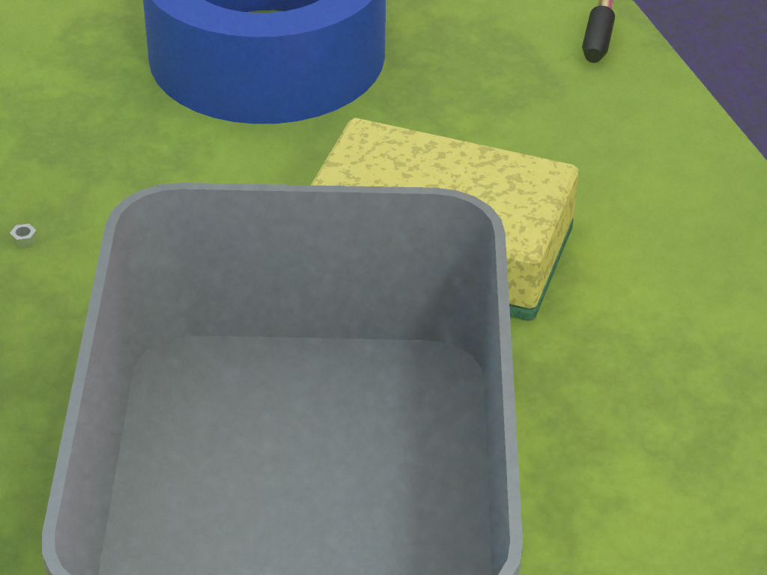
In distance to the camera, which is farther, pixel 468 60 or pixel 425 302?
pixel 468 60

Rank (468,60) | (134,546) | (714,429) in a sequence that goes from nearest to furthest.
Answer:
(134,546)
(714,429)
(468,60)

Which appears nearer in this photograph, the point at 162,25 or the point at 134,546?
the point at 134,546

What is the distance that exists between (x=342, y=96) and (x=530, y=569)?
28.3 centimetres

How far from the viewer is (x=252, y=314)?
0.69m

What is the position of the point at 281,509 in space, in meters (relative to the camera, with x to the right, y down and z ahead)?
(-0.037, 0.080, 0.637)

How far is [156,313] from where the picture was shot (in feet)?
2.26

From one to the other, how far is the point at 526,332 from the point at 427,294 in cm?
5.0

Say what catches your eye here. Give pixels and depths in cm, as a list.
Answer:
- nut [25,232]: 75.1 cm

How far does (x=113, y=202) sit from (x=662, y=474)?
0.27m

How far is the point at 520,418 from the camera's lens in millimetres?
676

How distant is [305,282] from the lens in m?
0.68

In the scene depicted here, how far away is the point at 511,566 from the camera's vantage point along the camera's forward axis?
0.52 metres

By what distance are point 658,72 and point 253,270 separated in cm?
26.6

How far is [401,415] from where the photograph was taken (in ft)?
2.21

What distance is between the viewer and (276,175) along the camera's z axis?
30.91 inches

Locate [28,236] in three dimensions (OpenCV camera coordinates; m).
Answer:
(-0.150, -0.022, 0.744)

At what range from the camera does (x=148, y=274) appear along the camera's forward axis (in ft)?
2.21
